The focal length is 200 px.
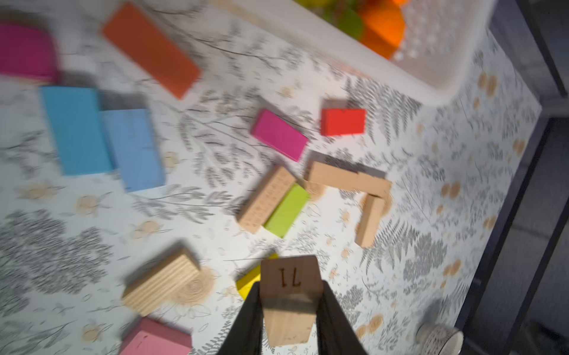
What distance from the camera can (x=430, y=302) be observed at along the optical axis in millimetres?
483

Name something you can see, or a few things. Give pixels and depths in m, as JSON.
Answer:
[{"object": "stem", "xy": [370, 221], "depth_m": 0.300}, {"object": "tan block", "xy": [289, 295], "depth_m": 0.080}]

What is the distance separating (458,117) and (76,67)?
518 mm

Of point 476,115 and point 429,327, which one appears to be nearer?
point 476,115

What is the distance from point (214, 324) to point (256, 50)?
0.947 ft

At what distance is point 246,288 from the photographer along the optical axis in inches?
9.04

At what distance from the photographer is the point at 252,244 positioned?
0.238 metres

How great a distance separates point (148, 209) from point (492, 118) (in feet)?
2.053

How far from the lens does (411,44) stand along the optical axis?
0.649 feet

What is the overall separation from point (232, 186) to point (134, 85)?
11.4 centimetres

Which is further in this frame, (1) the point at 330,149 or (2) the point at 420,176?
(2) the point at 420,176

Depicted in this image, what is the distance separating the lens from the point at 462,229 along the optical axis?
475 millimetres

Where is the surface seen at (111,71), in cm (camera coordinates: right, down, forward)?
(-13.4, -7.5, 15.1)

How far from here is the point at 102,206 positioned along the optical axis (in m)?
0.167

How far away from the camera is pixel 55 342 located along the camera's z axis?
0.173 meters

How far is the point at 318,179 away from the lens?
0.241m

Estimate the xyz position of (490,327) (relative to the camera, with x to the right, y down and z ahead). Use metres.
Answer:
(0.586, 0.409, 0.574)

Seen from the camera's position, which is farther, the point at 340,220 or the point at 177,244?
the point at 340,220
